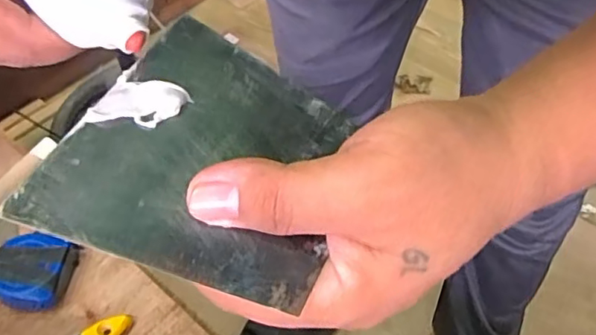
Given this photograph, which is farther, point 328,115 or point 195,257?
point 328,115

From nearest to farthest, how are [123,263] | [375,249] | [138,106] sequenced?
[375,249] → [138,106] → [123,263]

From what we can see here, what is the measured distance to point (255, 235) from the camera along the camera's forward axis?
0.19m

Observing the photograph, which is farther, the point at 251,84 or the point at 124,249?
the point at 251,84

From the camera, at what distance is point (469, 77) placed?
0.55 meters

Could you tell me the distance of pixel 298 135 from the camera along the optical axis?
220 millimetres

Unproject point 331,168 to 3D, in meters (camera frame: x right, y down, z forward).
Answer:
(0.010, 0.000, 0.176)

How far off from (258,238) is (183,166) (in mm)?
38

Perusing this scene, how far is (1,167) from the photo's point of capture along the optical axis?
2.393 ft

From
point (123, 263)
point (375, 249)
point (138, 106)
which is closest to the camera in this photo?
point (375, 249)

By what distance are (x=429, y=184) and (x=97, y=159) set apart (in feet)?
0.37

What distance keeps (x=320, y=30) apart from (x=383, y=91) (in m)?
0.14

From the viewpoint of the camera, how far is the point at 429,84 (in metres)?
1.29

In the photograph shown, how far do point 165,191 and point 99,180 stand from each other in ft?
0.07

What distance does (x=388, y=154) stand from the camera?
0.17 metres

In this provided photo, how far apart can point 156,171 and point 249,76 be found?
0.06 m

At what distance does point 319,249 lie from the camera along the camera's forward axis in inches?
7.66

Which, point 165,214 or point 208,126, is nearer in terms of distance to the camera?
point 165,214

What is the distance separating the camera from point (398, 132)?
178 mm

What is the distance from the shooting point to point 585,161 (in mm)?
195

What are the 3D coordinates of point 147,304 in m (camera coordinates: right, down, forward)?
(-0.156, 0.142, 0.603)

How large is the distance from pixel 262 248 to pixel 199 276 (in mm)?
23

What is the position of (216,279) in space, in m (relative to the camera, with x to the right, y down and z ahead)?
(-0.026, 0.036, 0.184)
